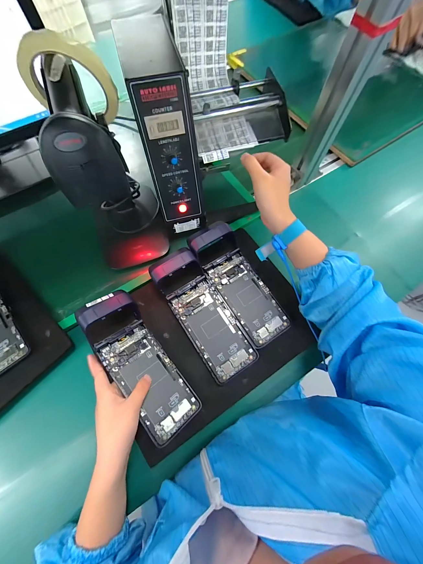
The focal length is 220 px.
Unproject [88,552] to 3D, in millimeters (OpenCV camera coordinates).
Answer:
(-132, 290, 239)

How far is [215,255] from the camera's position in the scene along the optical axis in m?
0.42

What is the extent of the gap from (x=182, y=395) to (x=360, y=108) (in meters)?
0.88

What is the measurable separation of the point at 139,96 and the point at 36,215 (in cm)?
37.7

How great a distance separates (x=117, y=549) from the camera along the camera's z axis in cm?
25.2

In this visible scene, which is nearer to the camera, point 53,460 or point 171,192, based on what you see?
point 171,192

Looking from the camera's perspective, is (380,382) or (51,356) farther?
(51,356)

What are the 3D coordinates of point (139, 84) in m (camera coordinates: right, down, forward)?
(-0.083, -0.228, 0.256)

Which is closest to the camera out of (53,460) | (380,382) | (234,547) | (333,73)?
(234,547)

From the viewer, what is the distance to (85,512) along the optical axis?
0.25m

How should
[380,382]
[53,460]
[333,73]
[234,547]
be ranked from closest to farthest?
[234,547] → [380,382] → [333,73] → [53,460]

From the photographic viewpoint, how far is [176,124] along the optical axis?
11.27 inches

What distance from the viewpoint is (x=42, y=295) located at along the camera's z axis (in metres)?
0.38

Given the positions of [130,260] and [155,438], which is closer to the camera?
[155,438]

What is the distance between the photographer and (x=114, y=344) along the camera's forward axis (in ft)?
1.11

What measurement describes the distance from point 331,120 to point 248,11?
97.1 cm

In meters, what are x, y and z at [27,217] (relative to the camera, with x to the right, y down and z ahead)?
(-0.397, -0.139, 0.481)

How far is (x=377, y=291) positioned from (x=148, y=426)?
13.93 inches

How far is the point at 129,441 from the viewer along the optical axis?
0.28 meters

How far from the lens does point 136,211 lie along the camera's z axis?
0.43 m

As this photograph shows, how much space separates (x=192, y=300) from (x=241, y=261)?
114 mm

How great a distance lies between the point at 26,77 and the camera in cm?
25.2

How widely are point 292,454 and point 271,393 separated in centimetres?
16.1
